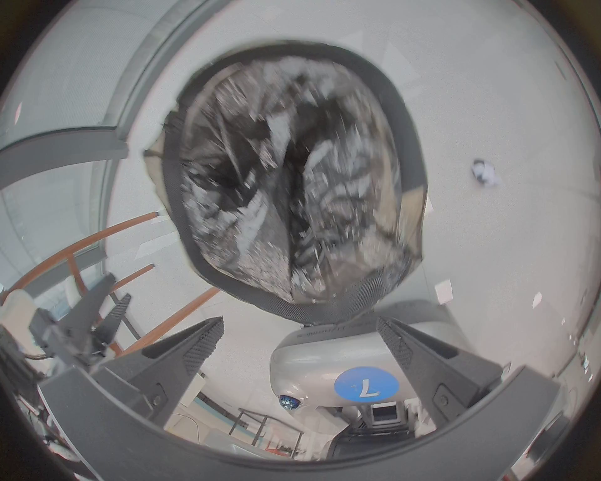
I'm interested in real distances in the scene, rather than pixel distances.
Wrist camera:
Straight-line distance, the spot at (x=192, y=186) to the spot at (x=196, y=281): 58 centimetres.
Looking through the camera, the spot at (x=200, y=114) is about 12 centimetres away.
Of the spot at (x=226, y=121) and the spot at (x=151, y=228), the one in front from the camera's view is the spot at (x=226, y=121).
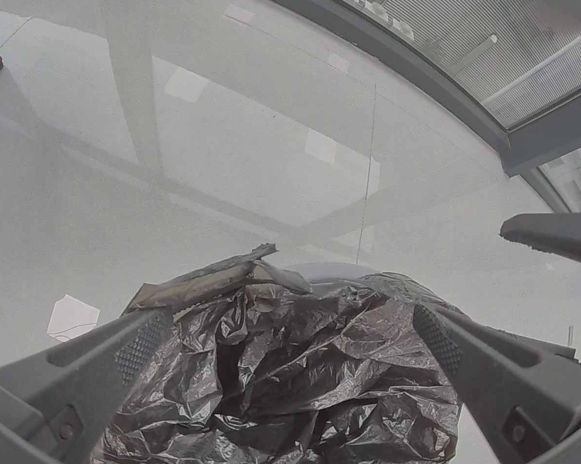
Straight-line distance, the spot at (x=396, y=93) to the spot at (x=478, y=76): 35 centimetres.
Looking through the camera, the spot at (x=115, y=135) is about 31 centimetres away.
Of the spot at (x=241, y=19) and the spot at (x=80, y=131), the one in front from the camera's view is the spot at (x=80, y=131).
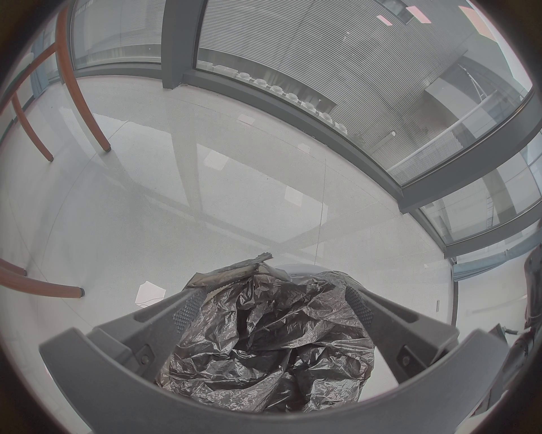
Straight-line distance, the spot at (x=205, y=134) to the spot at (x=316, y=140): 48 centimetres.
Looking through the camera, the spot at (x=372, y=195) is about 65 centimetres away.
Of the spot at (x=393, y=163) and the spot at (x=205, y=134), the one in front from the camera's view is the spot at (x=205, y=134).
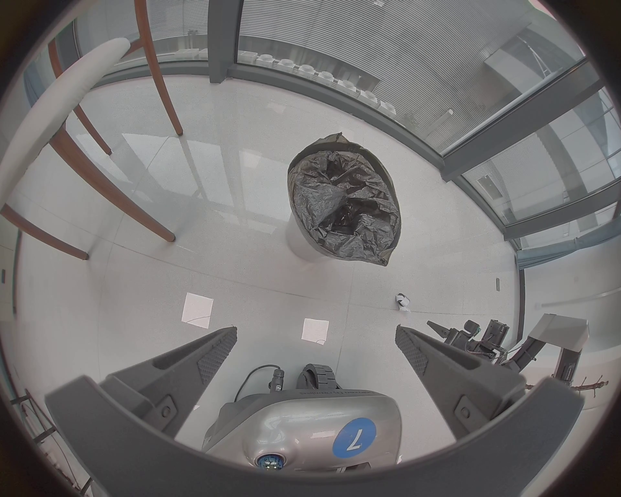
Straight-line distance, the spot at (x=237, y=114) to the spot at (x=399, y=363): 119 centimetres.
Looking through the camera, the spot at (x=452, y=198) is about 88 centimetres away.
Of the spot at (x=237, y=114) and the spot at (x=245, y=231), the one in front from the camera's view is the spot at (x=245, y=231).
